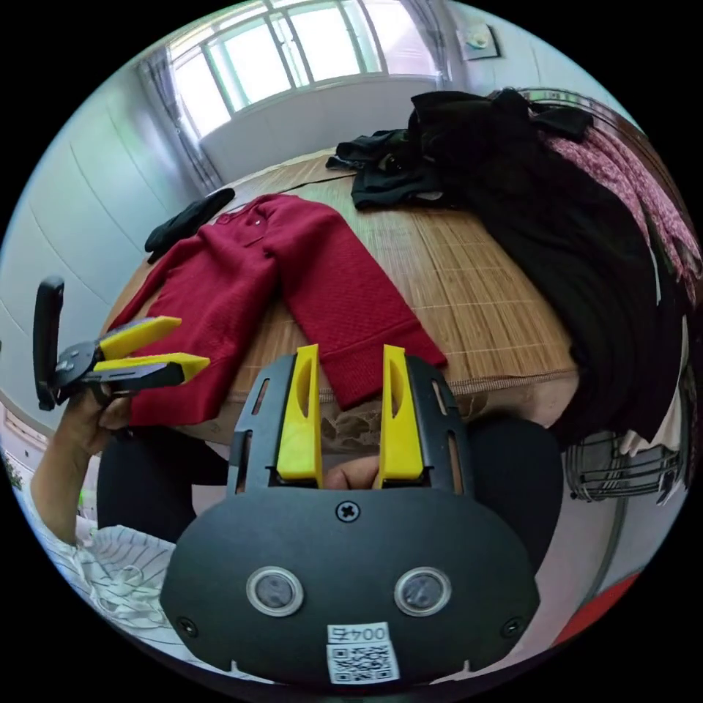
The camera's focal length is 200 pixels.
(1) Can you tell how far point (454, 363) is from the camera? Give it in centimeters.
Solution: Point (454, 363) has a depth from the camera of 23.6 centimeters.
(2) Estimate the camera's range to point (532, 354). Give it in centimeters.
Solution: The depth of point (532, 354) is 21.5 centimeters.
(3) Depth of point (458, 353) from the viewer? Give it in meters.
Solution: The depth of point (458, 353) is 0.240 meters.
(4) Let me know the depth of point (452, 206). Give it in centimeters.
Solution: Point (452, 206) sits 40.3 centimeters from the camera.
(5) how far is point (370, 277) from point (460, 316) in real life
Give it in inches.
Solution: In the real scene, point (460, 316) and point (370, 277) are separated by 5.8 inches, point to point.
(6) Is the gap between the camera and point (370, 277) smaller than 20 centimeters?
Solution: no
